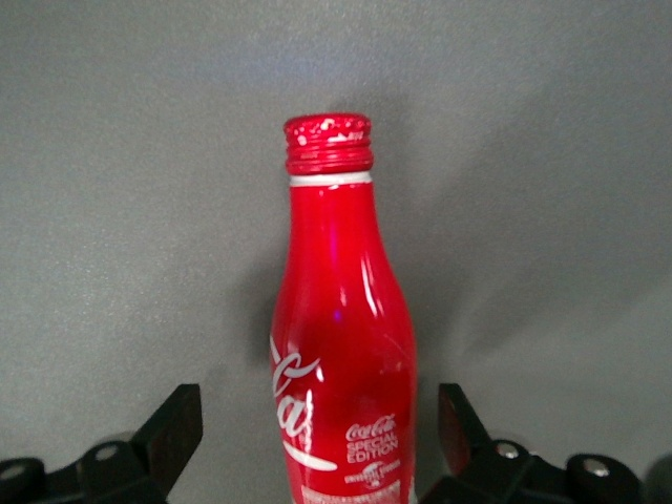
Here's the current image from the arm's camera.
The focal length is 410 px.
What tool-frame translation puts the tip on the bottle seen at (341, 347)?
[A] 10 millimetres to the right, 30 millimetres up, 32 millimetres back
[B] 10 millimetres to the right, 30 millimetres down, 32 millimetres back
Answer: A
